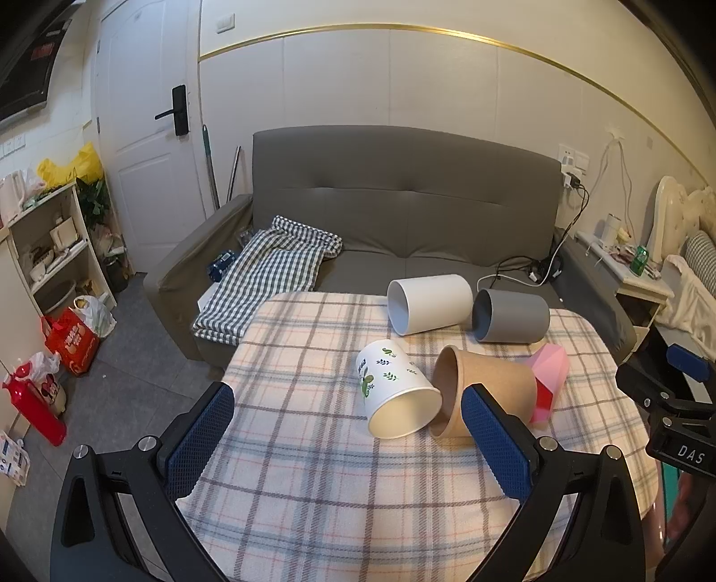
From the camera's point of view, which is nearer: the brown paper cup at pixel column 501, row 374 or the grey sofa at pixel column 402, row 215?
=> The brown paper cup, it seems.
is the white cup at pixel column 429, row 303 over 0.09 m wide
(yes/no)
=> No.
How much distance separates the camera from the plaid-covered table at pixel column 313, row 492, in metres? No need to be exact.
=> The plaid-covered table at pixel column 313, row 492 sits about 0.20 m away.
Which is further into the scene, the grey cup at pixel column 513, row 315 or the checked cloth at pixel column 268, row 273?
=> The checked cloth sits farther back.
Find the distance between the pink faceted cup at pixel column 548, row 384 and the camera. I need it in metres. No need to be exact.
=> Approximately 0.21 m.
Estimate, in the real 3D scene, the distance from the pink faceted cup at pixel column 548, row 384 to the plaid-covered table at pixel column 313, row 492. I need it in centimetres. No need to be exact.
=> It comes to 25 cm.
